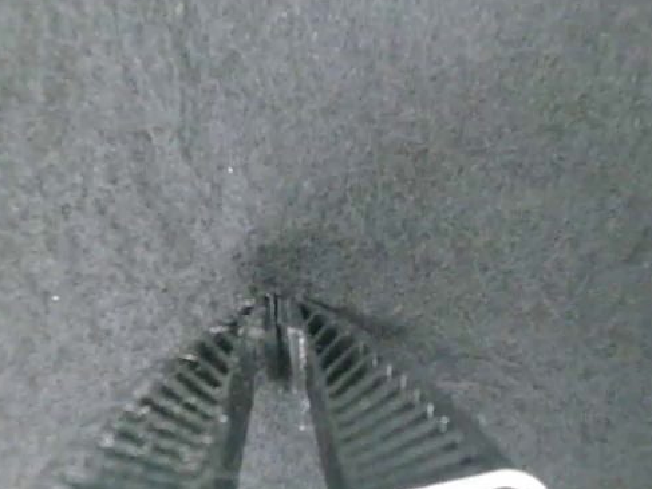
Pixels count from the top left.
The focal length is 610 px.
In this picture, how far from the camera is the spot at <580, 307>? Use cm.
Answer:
13.5 cm.
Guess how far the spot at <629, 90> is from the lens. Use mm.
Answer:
The depth is 122 mm.
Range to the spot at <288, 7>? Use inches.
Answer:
Close to 4.5 in.
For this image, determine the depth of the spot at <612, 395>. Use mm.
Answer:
142 mm.
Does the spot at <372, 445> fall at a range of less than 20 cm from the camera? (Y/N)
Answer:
Y
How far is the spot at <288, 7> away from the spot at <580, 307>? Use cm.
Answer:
approx 8.9 cm
